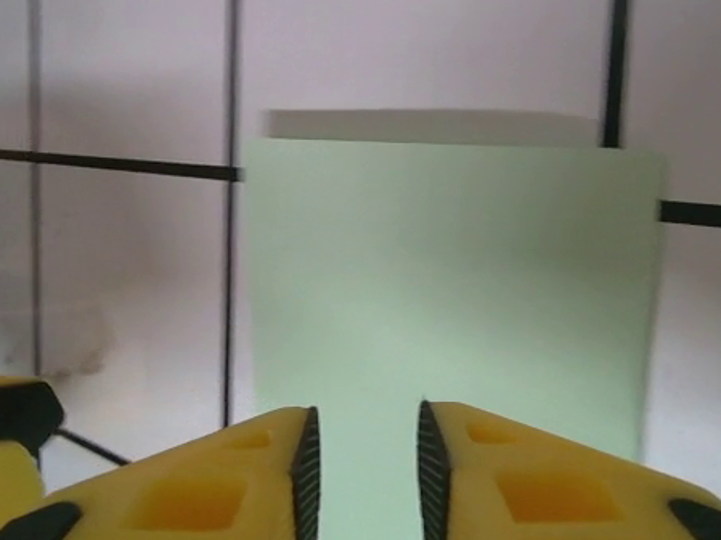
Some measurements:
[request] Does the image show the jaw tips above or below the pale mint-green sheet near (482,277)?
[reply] below
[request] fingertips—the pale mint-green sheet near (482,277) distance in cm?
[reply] 5.4
